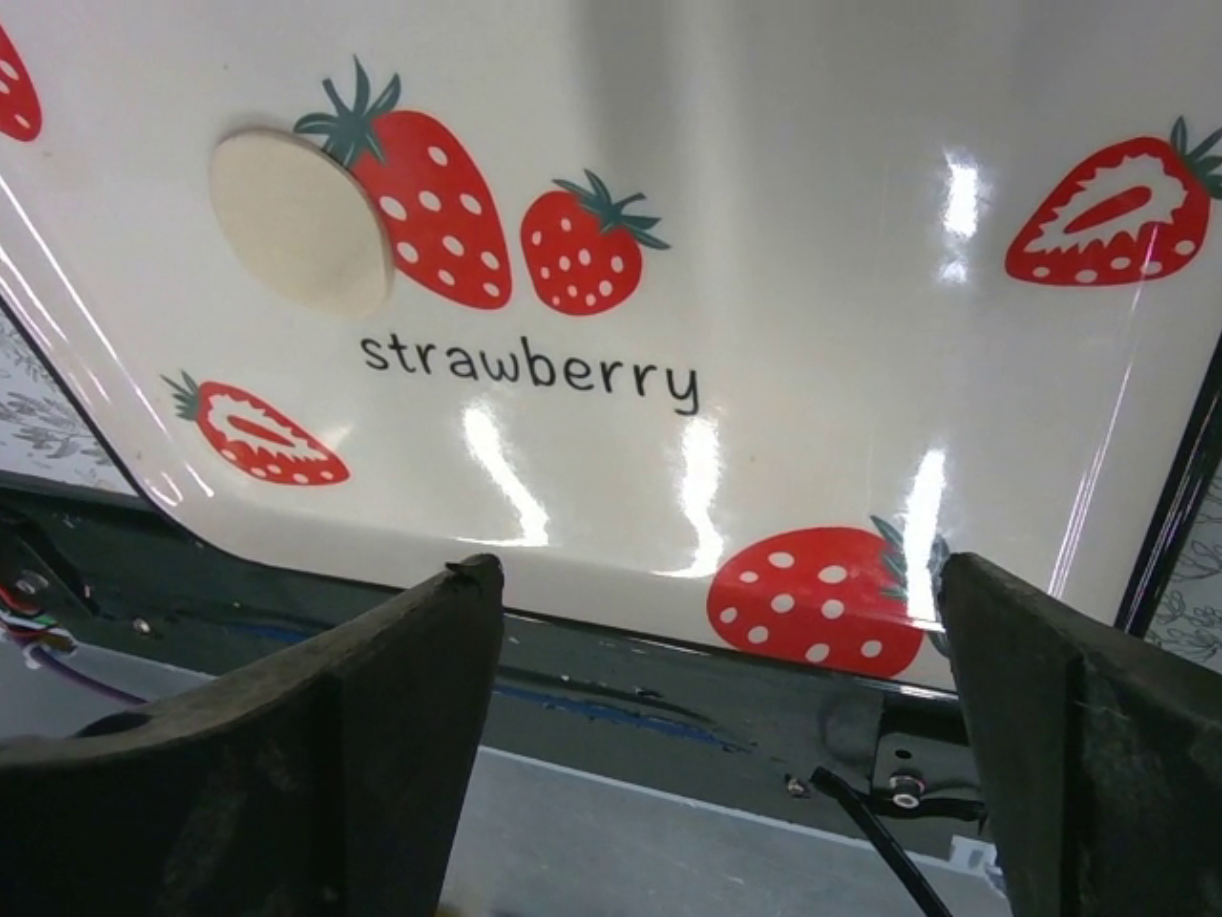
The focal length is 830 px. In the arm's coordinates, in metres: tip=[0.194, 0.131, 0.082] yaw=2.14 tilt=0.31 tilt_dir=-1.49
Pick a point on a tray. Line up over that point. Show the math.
Tray: pixel (862, 367)
Where the gripper would land: (809, 340)
Offset right in the image ~ 0.013 m
Offset up in the image ~ -0.006 m
Image right, in the arm's axes = (cos(yaw), sin(yaw)) = (cos(2.14), sin(2.14)) = (-0.539, 0.842)
Image up, in the arm's axes = (-sin(yaw), cos(yaw)) = (-0.842, -0.539)
Move = offset right * image right + offset up * image up = 0.013 * (-0.539, 0.842) + (-0.006) * (-0.842, -0.539) = (-0.002, 0.014) m
New position = tip + move = (0.194, 0.131) + (-0.002, 0.014) = (0.192, 0.145) m
Length of the move = sqrt((-0.002)**2 + 0.014**2) = 0.014 m
Lined up already (within 0.02 m)? 0.014 < 0.02, so yes
